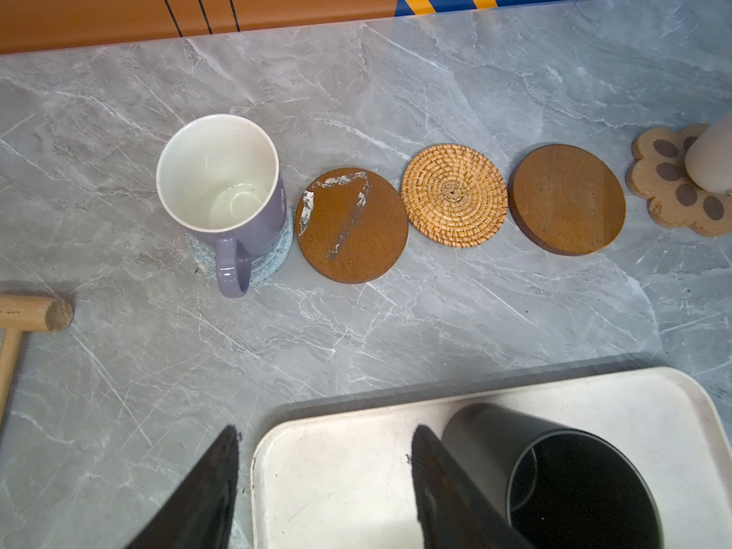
If I push the paw coaster at (676, 190) from its left side, will it move away from the centre or toward the centre of the photo?
away from the centre
Could the gripper sweep through the whole right half of the photo and hit the lavender mug at (226, 190)?
no
